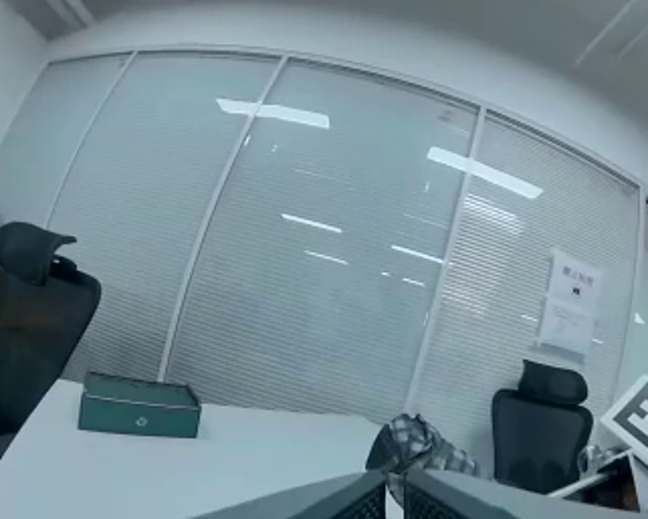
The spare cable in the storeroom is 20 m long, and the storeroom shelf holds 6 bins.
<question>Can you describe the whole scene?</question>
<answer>A white desk with a dark green box on it stands in front of a wide glass partition with blinds. There is a black chair on each side, and some checked cloth lies near the bottom of the view. Papers are stuck to the glass on the right, and ceiling lights reflect in the panes.</answer>
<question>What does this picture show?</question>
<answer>It shows an office with a white desk, a dark green box, black chairs and a glass partition with blinds.</answer>
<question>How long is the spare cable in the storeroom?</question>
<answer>The spare cable is 20 m long.</answer>
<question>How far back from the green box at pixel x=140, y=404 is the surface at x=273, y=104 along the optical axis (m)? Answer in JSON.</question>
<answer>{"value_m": 1.0}</answer>
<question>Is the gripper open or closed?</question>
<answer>The two dark gripper fingers at the bottom edge look slightly open, with a narrow gap between them.</answer>
